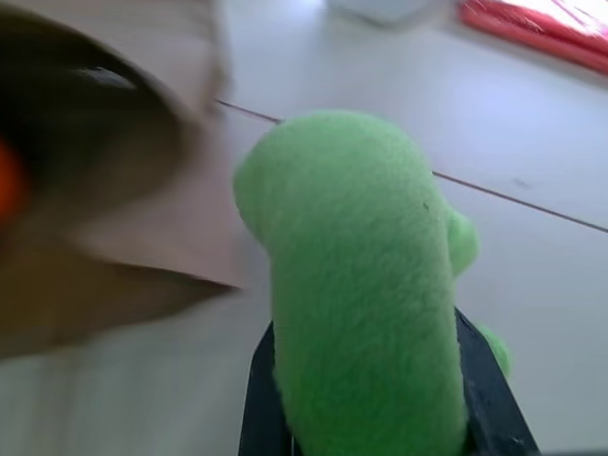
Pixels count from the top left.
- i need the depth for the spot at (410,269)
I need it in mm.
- 62 mm
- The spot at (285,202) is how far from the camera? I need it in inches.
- 2.9 in
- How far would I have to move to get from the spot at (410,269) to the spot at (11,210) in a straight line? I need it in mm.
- 188 mm
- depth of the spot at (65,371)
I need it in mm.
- 142 mm
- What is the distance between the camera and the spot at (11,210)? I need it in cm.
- 18.6 cm
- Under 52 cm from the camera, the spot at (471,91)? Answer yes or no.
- Yes
